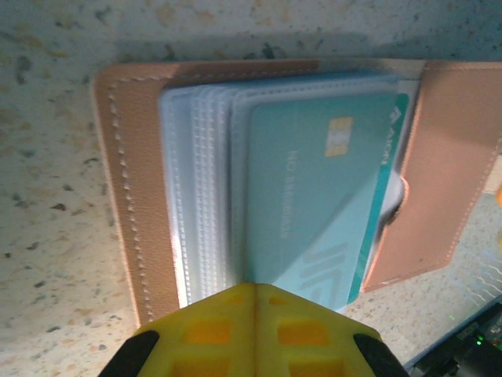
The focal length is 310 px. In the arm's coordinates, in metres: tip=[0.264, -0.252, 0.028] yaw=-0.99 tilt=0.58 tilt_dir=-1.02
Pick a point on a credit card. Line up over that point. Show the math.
Credit card: at (313, 203)
Going straight down, the gripper lands at: (227, 266)
Offset right in the image ≈ 0.019 m
Offset up in the image ≈ 0.028 m
Image right, in the arm's axes = (cos(yaw), sin(yaw)) = (cos(-0.99), sin(-0.99)) = (0.549, -0.836)
Image up, in the arm's axes = (-sin(yaw), cos(yaw)) = (0.836, 0.549)
Move = offset right * image right + offset up * image up = 0.019 * (0.549, -0.836) + 0.028 * (0.836, 0.549) = (0.034, -0.001) m
Target = tip + move = (0.264, -0.252) + (0.034, -0.001) = (0.298, -0.253) m
Distance to move = sqrt(0.034^2 + (-0.001)^2) = 0.034 m
Lined up before the move (within 0.02 m)? 0.034 >= 0.02, so no
